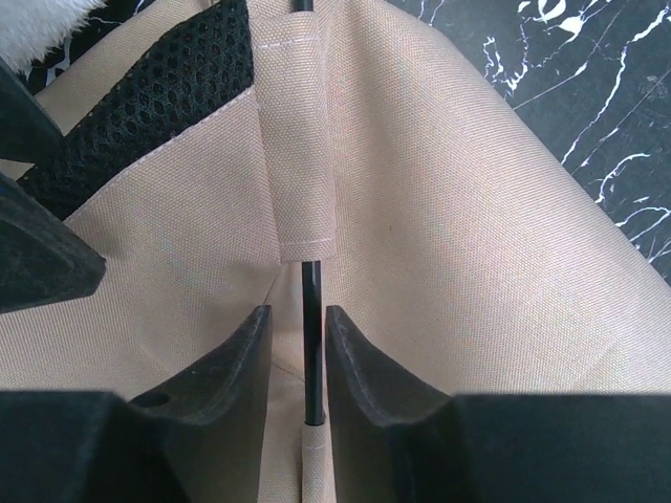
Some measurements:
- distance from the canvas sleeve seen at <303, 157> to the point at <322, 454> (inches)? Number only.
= 3.9
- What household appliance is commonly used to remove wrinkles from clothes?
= An iron
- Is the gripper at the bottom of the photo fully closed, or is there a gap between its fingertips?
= Slightly open, with a gap
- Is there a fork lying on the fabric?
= No, there is no fork on the fabric.
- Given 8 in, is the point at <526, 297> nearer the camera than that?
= yes
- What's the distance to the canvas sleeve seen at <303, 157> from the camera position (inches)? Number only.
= 5.2
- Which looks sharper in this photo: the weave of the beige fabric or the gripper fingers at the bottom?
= The weave of the fabric
